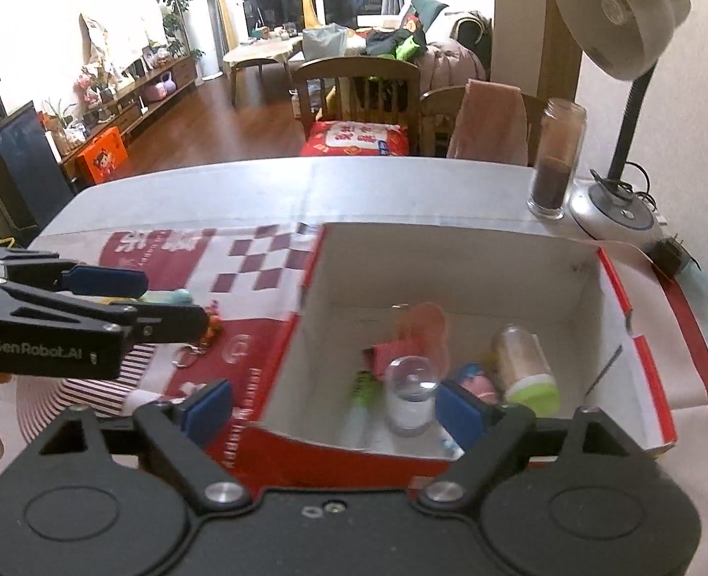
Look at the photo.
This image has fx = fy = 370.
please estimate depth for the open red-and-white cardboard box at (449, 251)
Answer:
34.3cm
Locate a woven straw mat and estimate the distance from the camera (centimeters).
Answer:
not found
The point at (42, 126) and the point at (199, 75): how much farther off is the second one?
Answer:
205.7cm
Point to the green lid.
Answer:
(534, 396)
